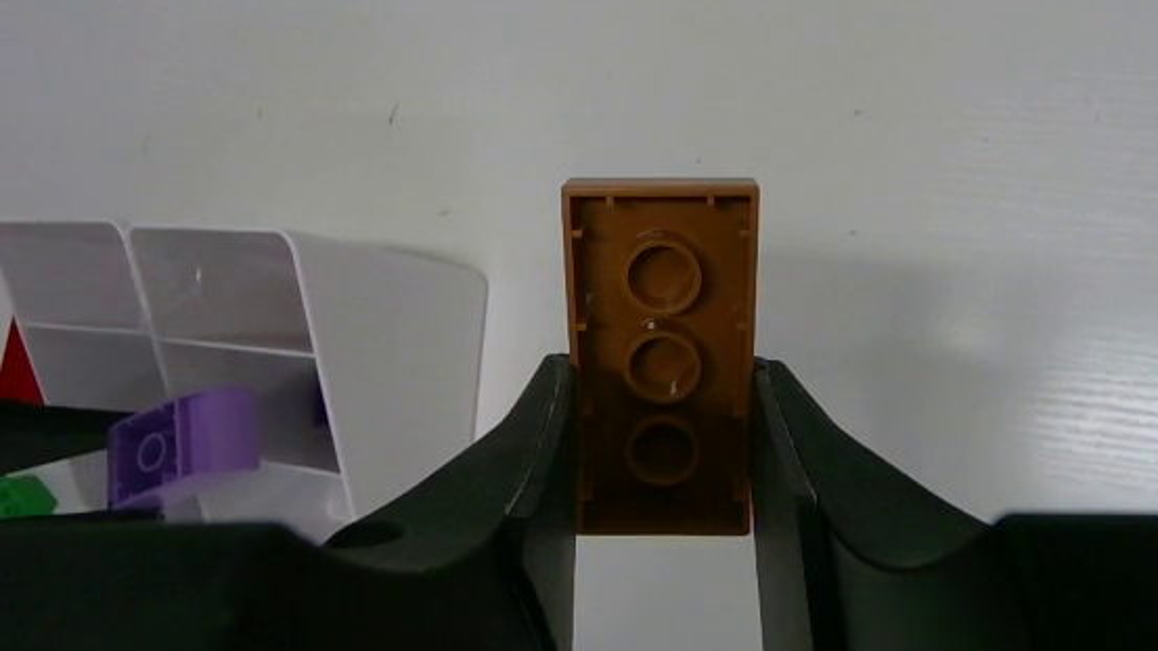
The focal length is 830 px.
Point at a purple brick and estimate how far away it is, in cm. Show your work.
Pixel: (183, 446)
Edges: (109, 475), (258, 419)
Span in pixels = sqrt((258 - 109)^2 + (475 - 419)^2) = 159 px
Physical span ≈ 5.6 cm
Distance from the camera = focal length * physical span / span in pixels = 830 * 5.6 / 159 = 29.2 cm
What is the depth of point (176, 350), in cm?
36.9
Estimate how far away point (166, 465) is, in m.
0.29
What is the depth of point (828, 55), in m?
0.38
